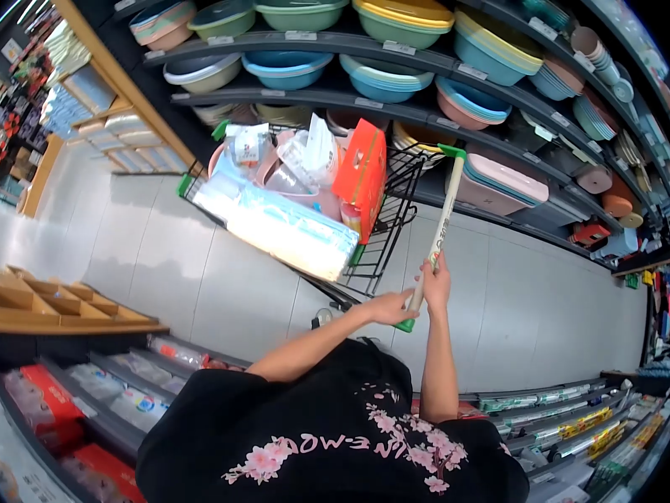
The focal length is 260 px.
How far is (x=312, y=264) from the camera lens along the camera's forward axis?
0.60 meters

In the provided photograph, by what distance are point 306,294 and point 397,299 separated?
3.102 feet

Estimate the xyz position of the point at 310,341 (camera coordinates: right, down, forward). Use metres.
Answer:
(-0.042, 0.158, 0.436)

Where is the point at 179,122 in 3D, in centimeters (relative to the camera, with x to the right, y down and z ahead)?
(-83.1, -71.1, 108.9)

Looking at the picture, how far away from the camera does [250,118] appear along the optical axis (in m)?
1.21

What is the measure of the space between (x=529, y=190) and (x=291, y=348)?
139.6cm

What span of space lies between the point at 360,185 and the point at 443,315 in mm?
355

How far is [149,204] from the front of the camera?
151.9 cm

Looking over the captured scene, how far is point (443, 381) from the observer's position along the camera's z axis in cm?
41.6

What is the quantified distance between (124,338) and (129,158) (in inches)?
48.93

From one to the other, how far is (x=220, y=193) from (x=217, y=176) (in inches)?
3.96

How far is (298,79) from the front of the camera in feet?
2.81

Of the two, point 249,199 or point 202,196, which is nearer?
point 249,199

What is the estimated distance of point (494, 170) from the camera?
1.05m

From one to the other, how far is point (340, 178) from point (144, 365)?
113.6cm

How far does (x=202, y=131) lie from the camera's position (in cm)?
121.8

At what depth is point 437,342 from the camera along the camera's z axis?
0.46m

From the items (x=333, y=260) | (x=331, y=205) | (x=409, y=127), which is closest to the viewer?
(x=333, y=260)

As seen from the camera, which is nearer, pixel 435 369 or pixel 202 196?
pixel 435 369

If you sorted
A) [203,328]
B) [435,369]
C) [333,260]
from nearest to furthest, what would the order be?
[435,369], [333,260], [203,328]

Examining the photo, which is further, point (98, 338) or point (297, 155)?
point (98, 338)

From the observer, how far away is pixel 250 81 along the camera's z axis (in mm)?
915

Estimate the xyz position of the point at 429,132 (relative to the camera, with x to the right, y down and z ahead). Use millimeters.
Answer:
(455, -564, 1086)
